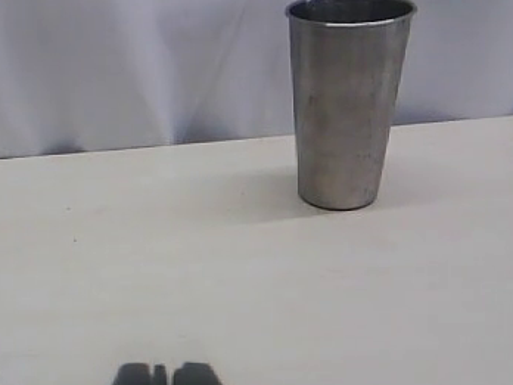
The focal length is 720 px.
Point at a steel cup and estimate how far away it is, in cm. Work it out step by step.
Position in the image: (345, 99)
Edge pixels: (292, 102), (395, 102)
Span in the image = 395 - 292 = 103 px
Real span ≈ 7.2 cm
Distance = focal length · real span / span in the image = 720 · 7.2 / 103 = 50.3 cm
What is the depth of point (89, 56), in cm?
63.0
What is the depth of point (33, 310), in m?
0.46
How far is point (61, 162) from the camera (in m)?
0.66
